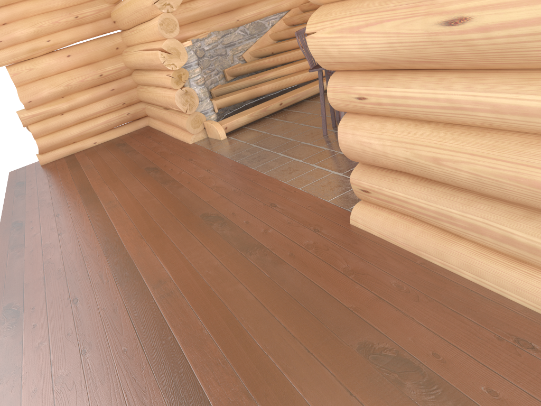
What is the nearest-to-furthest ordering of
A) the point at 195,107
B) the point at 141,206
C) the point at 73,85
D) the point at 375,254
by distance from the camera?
the point at 375,254 → the point at 141,206 → the point at 195,107 → the point at 73,85

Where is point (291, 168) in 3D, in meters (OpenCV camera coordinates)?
(0.24, -0.38, 5.29)

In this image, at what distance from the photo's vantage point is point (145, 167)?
23.4 ft

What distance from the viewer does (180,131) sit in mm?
8129

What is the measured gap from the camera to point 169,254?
13.7ft

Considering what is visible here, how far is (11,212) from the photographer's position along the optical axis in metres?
6.94

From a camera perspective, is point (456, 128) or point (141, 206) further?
point (141, 206)

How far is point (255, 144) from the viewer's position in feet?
21.6

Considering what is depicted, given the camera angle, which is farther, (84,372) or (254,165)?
(254,165)

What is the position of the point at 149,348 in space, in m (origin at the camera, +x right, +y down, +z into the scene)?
(-0.78, 0.94, 3.02)

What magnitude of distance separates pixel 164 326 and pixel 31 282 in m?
2.02

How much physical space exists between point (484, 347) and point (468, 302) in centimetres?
34

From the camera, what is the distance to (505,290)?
2.53 meters

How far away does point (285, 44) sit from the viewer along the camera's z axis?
8.76 meters

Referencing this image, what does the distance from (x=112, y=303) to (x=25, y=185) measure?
566 centimetres

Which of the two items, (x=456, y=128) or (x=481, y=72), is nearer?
(x=481, y=72)

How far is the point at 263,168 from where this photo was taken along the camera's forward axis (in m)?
5.57

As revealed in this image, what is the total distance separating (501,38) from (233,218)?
298 cm

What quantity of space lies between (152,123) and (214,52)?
2.20 m

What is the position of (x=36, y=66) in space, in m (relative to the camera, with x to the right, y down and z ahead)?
(-4.53, -2.65, 9.08)

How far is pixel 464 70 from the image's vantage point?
2.41m

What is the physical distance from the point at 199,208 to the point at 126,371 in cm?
234

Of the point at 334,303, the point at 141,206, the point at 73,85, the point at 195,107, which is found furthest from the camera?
the point at 73,85
